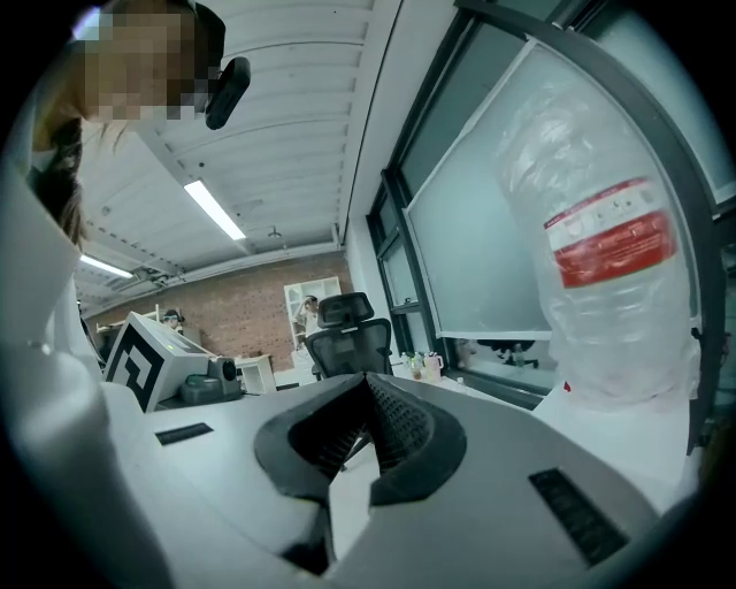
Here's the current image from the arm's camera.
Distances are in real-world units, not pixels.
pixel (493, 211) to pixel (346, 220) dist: 2446 mm
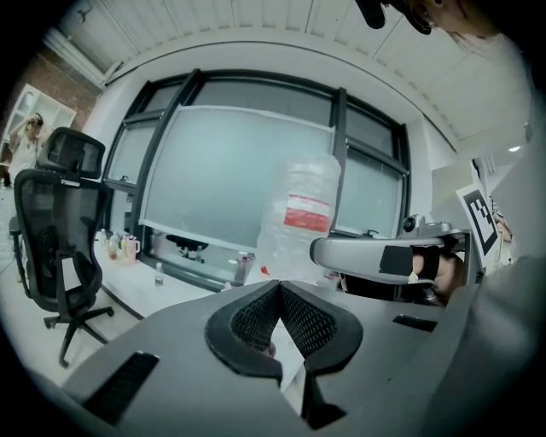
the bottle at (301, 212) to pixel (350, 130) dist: 1301 mm
